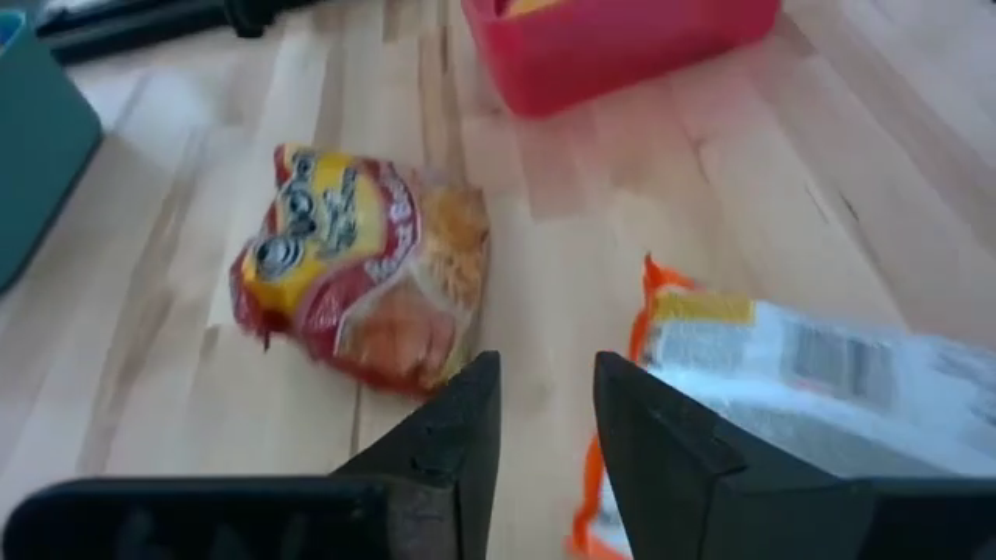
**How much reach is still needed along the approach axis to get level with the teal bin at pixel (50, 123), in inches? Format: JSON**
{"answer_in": 9.9}

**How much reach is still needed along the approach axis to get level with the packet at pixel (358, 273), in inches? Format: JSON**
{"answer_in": 3.7}

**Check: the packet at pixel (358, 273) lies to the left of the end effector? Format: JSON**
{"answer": true}

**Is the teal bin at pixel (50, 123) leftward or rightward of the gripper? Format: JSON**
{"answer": "left"}

